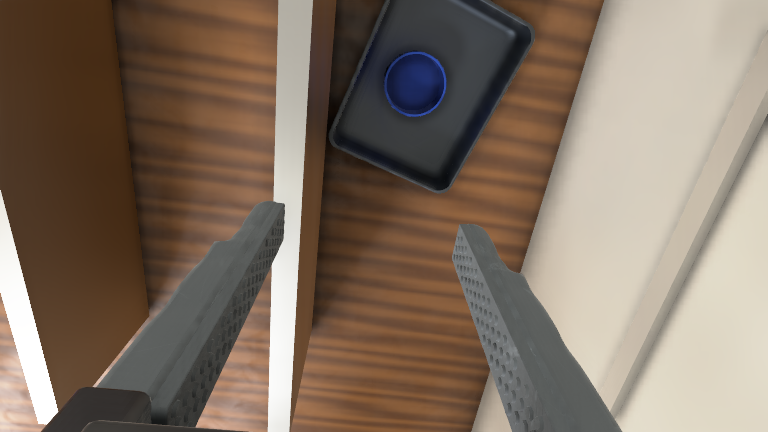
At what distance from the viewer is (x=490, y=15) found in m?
0.284

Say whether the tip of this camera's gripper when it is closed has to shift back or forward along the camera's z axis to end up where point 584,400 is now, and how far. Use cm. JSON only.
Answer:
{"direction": "back", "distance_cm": 8.3}

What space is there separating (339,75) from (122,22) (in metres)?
0.156

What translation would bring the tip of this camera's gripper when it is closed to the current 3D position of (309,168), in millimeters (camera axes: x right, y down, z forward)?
(-38, -34, 68)

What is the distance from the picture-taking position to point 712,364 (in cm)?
17.6

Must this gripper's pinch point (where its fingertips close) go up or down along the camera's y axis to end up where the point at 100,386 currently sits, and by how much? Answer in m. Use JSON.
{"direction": "down", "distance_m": 0.024}

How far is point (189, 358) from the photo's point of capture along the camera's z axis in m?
0.082

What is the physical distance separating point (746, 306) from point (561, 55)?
0.694ft

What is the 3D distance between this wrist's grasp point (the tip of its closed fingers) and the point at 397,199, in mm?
182

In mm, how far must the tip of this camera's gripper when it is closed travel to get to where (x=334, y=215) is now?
188

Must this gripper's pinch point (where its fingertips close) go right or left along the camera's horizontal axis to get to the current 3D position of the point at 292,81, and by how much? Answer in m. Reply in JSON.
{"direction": "left", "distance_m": 0.038}

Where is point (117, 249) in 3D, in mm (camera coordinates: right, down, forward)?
(-213, 27, 323)

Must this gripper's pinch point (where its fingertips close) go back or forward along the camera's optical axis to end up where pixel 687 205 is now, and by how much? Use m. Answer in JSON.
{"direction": "forward", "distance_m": 0.023}

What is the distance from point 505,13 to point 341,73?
0.121 meters

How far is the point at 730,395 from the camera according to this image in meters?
0.167

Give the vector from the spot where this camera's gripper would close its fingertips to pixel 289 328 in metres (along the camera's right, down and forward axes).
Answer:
(-0.053, 0.063, 0.083)

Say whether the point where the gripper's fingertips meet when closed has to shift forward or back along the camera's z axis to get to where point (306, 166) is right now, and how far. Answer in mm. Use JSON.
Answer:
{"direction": "forward", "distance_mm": 53}

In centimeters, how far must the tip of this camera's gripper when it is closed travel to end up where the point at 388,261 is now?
20.7

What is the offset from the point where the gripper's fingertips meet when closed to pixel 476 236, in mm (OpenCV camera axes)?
(41, 1, -13)

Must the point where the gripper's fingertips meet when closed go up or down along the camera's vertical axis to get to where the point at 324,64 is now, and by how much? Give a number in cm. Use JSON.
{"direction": "up", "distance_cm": 10.2}
